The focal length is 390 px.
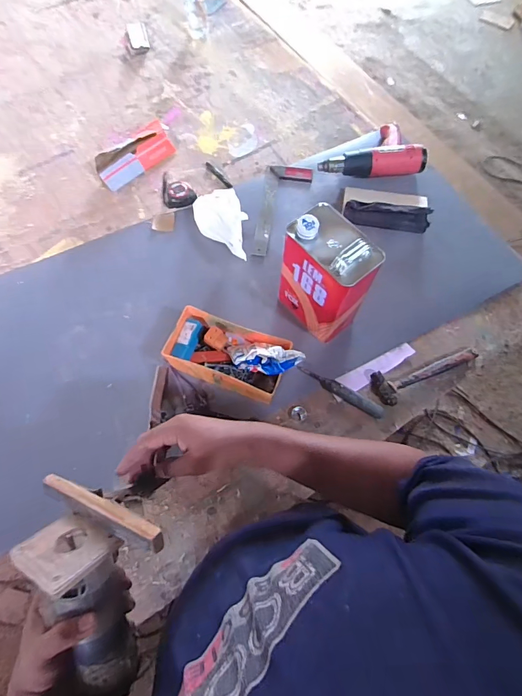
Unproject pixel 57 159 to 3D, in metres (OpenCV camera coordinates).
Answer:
(-0.578, -0.534, 1.097)

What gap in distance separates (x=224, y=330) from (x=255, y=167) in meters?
0.537

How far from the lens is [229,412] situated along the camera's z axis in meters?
0.821

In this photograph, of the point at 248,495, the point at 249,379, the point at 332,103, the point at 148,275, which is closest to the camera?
the point at 248,495

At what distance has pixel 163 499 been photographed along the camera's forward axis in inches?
29.46

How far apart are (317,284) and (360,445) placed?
34.0 centimetres

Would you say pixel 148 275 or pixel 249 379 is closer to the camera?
pixel 249 379

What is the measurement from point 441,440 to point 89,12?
2.127 metres

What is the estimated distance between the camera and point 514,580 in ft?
0.730

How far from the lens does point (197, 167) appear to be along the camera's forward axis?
3.563ft

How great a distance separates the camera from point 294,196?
41.27 inches

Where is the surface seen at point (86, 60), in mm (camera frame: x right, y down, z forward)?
(-580, -956, 1285)

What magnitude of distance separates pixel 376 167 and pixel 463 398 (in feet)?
3.800

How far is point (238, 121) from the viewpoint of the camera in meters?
1.174

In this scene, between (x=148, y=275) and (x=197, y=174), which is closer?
(x=148, y=275)

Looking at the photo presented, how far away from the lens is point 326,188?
1.061m

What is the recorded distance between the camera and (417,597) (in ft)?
0.797

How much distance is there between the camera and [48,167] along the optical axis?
1087 mm

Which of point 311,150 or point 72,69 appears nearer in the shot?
point 311,150

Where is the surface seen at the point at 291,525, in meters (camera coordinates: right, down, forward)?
(0.039, 0.223, 0.487)

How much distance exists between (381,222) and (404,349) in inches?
13.61

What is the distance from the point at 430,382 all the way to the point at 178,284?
2.012ft

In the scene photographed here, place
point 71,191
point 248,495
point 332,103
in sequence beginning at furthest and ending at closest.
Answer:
point 332,103, point 71,191, point 248,495
